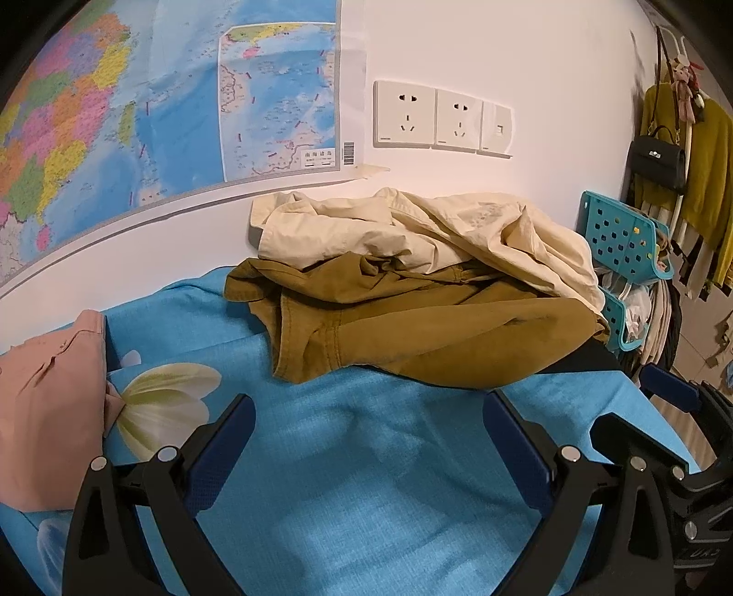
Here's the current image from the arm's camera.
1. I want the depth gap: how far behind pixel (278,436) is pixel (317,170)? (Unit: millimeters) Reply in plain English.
It's 87 mm deeper.
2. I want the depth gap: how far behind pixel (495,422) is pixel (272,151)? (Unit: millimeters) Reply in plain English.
It's 172 mm deeper.
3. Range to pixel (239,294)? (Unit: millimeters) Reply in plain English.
257 mm.
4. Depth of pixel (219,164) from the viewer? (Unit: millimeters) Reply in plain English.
The depth is 249 mm.
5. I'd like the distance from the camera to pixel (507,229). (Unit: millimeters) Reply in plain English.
Roughly 267 mm.
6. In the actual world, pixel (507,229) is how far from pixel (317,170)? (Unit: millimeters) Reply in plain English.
Approximately 224 mm.
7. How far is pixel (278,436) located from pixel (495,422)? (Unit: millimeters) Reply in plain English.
roughly 178 mm
